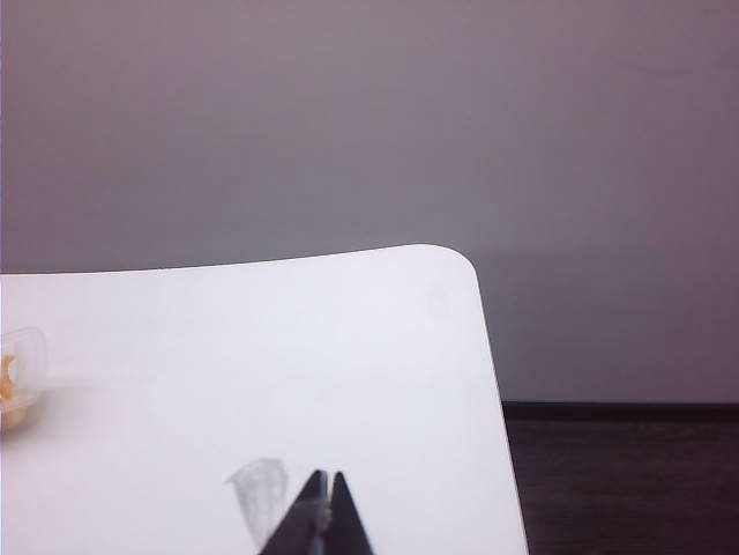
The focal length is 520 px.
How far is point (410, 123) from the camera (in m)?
0.736
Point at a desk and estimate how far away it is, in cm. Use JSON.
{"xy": [290, 348], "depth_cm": 40.1}
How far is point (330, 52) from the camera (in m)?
0.681
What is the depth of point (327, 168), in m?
0.789
